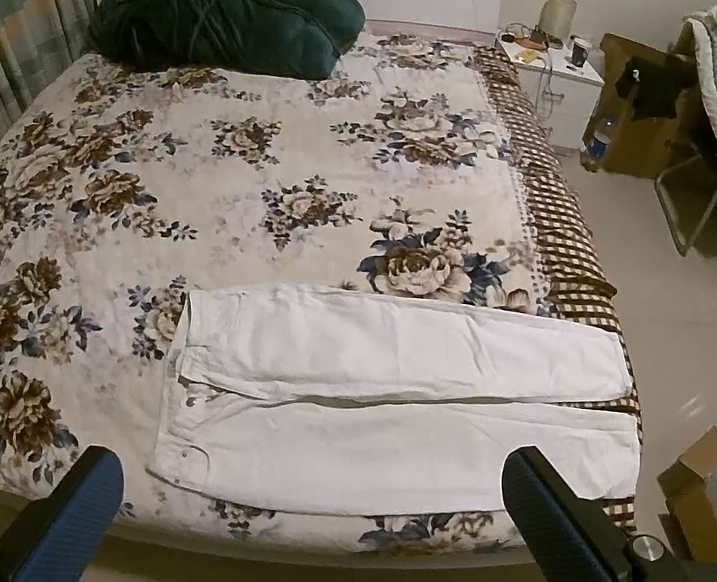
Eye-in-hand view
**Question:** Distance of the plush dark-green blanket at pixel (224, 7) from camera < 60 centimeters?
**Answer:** No

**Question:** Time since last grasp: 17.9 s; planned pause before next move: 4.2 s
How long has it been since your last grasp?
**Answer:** 17.9 s

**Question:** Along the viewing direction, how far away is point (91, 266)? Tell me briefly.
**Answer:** Somewhere near 78.9 centimeters.

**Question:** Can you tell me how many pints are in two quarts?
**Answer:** There are four pints in two quarts.

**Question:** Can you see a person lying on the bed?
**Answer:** No, nobody is there.

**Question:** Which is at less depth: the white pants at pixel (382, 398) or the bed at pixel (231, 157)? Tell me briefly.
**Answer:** Pretty sure it's the white pants.

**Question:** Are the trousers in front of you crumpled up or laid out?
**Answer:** They are laid out flat across the bed.

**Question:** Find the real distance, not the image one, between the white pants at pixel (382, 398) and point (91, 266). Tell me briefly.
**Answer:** Approximately 60.2 centimeters.

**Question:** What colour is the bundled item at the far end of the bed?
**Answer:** Dark green

